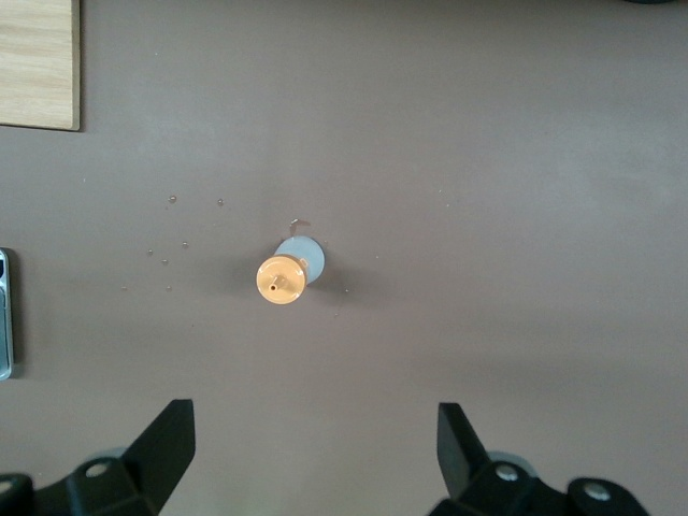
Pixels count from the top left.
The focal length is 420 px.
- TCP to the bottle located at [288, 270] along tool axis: 28.7 centimeters
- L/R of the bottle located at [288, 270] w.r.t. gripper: Left
